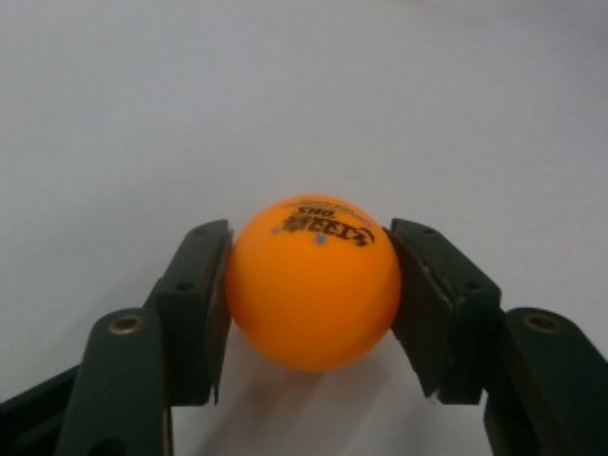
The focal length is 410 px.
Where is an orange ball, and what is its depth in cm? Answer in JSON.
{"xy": [312, 276], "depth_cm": 7.8}
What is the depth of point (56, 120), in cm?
17.0
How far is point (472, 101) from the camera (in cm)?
19.9
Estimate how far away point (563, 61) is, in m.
0.228
